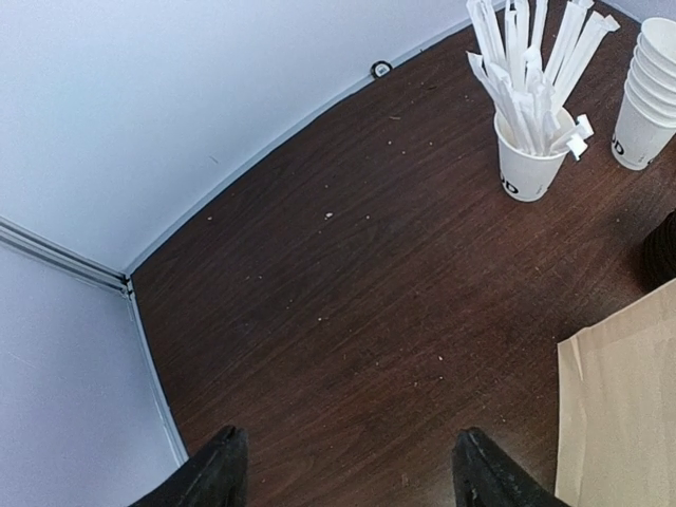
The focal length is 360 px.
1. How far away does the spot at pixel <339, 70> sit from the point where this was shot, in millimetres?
539
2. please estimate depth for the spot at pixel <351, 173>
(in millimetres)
493
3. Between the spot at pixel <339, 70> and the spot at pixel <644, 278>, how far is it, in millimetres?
547
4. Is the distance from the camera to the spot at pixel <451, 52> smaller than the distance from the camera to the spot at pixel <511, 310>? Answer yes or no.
No.
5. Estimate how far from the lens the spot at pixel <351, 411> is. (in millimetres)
380
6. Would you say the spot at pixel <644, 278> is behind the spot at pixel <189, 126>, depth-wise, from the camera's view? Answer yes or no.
No.
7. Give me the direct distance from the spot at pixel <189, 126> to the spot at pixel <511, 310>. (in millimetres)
508
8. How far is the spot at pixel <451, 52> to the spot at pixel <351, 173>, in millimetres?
297
